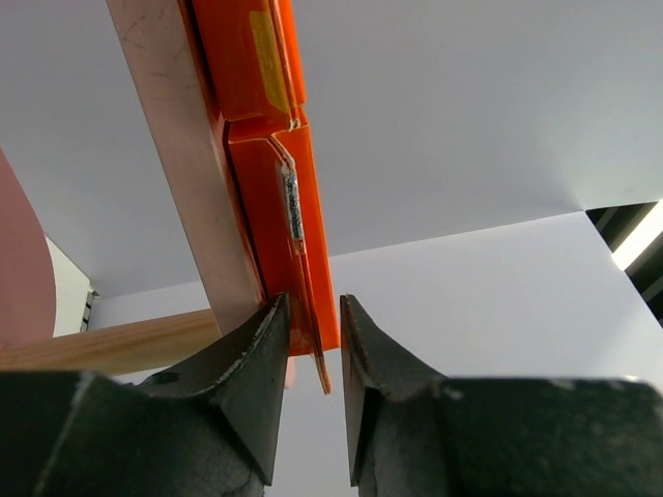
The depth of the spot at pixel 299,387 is 63.1 centimeters.
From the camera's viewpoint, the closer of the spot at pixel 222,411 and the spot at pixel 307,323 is the spot at pixel 222,411.
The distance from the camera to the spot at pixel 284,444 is 58.2 centimeters.
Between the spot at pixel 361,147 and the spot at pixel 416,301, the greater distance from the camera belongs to the spot at pixel 416,301.
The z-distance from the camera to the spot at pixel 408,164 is 62.5 centimeters.
